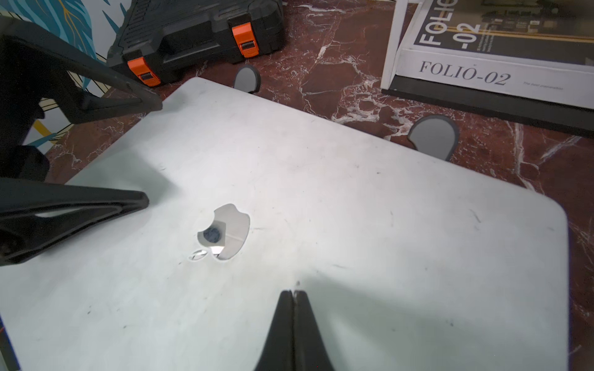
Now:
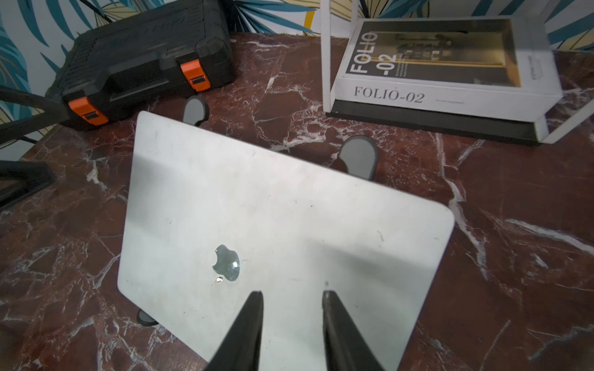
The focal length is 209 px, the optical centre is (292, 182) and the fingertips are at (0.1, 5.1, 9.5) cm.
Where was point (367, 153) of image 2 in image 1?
[445, 134]
